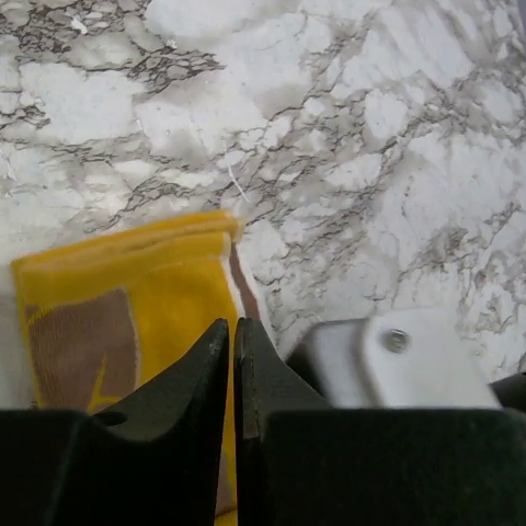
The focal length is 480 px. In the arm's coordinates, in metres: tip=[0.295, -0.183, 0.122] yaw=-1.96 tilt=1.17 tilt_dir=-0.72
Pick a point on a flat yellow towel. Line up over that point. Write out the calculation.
Flat yellow towel: pixel (117, 297)
Where the gripper would land: (107, 338)
Gap right in the image ≈ 0.004 m
Gap up in the image ≈ 0.020 m
Image right, in the arm's axes = (cos(yaw), sin(yaw)) = (cos(-1.96), sin(-1.96)) = (-0.379, -0.925)
Image up, in the arm's axes = (-sin(yaw), cos(yaw)) = (0.925, -0.379)
Move = gap right × image right + gap up × image up = 0.004 × (-0.379, -0.925) + 0.020 × (0.925, -0.379) = (0.017, -0.011) m
New position = tip + move = (0.295, -0.183) + (0.017, -0.011) = (0.312, -0.194) m
Distance to move = √(0.017² + (-0.011)²) = 0.02025 m
Lined up before the move (within 0.02 m)? 0.02025 ≥ 0.02, so no
